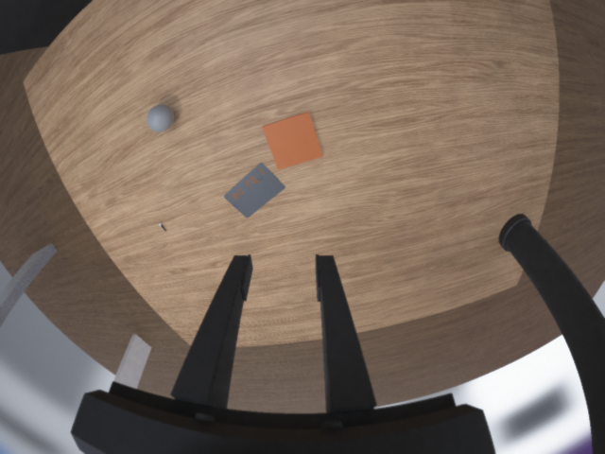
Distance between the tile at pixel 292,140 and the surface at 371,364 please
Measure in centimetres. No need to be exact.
257 centimeters.

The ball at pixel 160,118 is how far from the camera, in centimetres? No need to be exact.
27 centimeters.

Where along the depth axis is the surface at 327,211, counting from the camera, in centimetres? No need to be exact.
39 centimeters.

